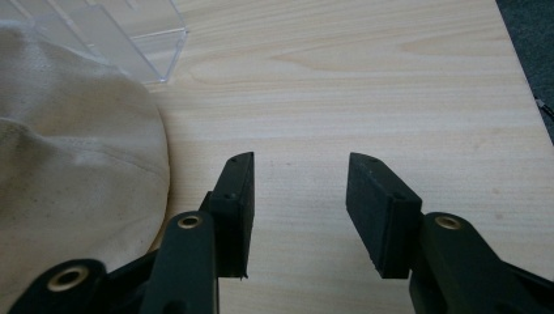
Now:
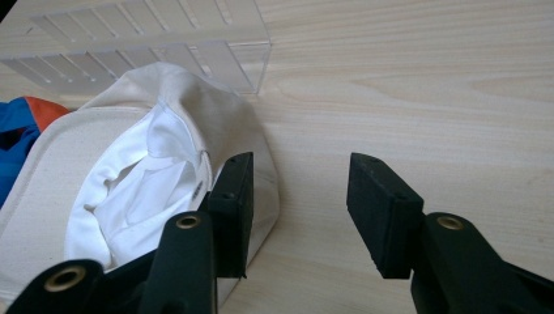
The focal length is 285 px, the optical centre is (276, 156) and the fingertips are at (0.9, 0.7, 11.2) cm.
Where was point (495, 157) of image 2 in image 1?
[435, 121]
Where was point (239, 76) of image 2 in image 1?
[143, 65]
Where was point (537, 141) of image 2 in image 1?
[479, 99]
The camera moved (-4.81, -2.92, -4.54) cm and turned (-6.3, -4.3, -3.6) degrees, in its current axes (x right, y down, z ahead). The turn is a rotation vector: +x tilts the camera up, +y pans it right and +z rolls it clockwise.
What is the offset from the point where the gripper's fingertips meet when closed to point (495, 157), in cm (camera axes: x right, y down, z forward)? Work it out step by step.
In image 1: (435, 121)
Lens distortion: small
Corrected for the turn = (435, 121) rotated by (6.3, 4.3, 3.6) degrees = (471, 98)
Shift in y = 98 - 157 = -59 px
Pixels from centre = 98 - 156 = -58 px
Depth = (focal length * move down - pixels from centre * move ahead) / shift = (285 * (-2.92) - (-58) * (-4.54)) / (-59) = (-832.2 - 263.32) / (-59) = -1095.52 / (-59) = 18.6 cm
Right of the camera ≈ 14.5 cm
Down from the camera ≈ 0.1 cm
Offset = (right, down, depth) - fingertips = (14.5, 0.1, 18.6) - (0.9, 0.7, 11.2) = (13.6, -0.6, 7.4) cm
Would closing now pinch that exact spot? no
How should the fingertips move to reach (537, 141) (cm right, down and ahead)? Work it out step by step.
In image 1: (479, 99)
Lens distortion: small
Corrected for the turn = (479, 99) rotated by (6.3, 4.3, 3.6) degrees = (524, 76)
Shift in y = 76 - 141 = -65 px
Pixels from centre = 76 - 156 = -80 px
Depth = (focal length * move down - pixels from centre * move ahead) / shift = (285 * (-2.92) - (-80) * (-4.54)) / (-65) = (-832.2 - 363.2) / (-65) = -1195.4 / (-65) = 18.4 cm
Right of the camera ≈ 17.0 cm
Down from the camera ≈ -1.0 cm
Offset = (right, down, depth) - fingertips = (17.0, -1.0, 18.4) - (0.9, 0.7, 11.2) = (16.1, -1.7, 7.2) cm
Would closing now pinch that exact spot? no
